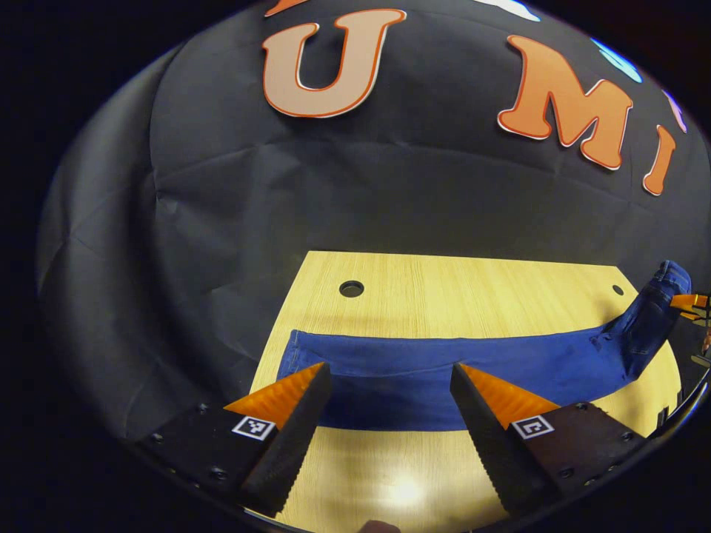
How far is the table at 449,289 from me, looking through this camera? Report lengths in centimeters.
46.6 cm
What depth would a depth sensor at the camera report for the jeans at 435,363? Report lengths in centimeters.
30.9 cm
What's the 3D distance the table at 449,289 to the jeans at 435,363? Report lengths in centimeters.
20.7 cm
